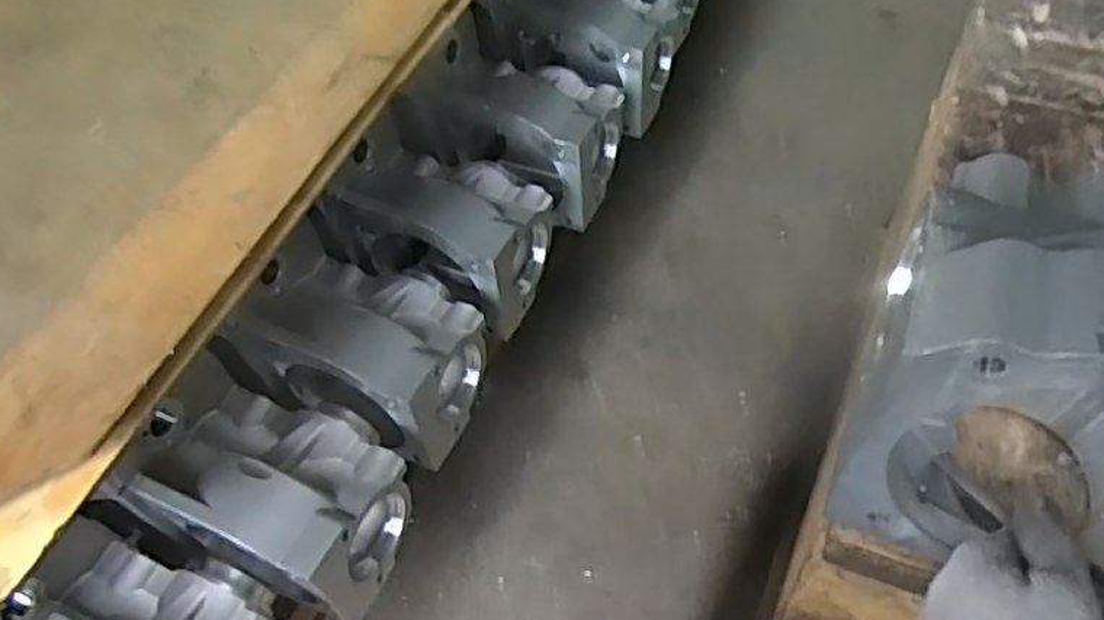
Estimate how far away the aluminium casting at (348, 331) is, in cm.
78.5
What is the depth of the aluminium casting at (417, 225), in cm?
86.6
